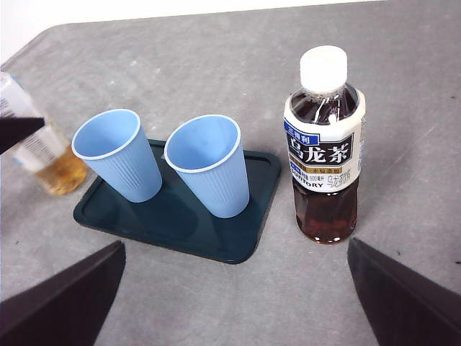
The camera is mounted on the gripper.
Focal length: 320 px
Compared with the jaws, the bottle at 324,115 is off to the right.
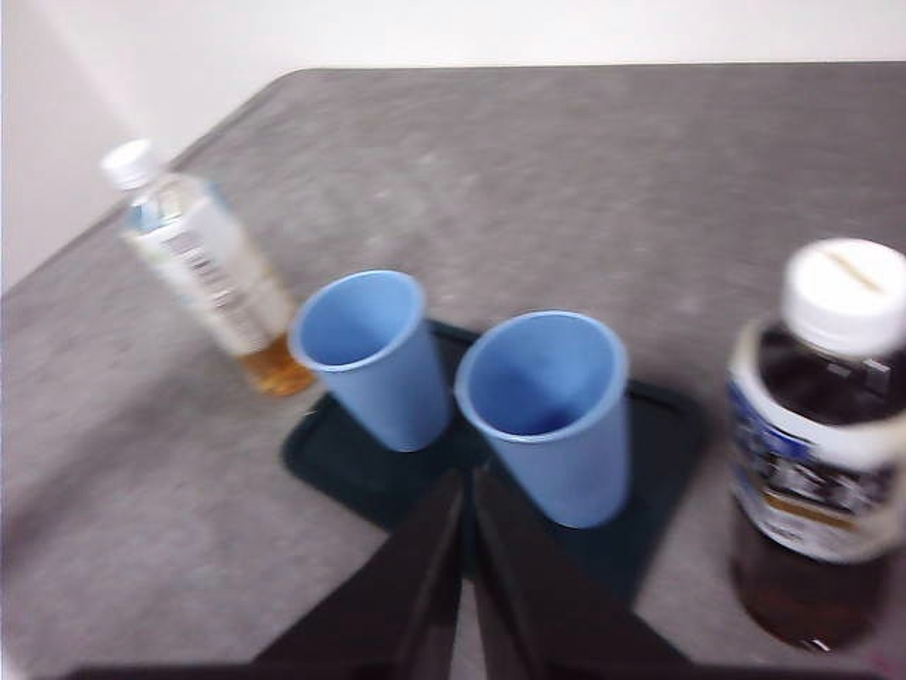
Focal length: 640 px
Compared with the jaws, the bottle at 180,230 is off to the left.
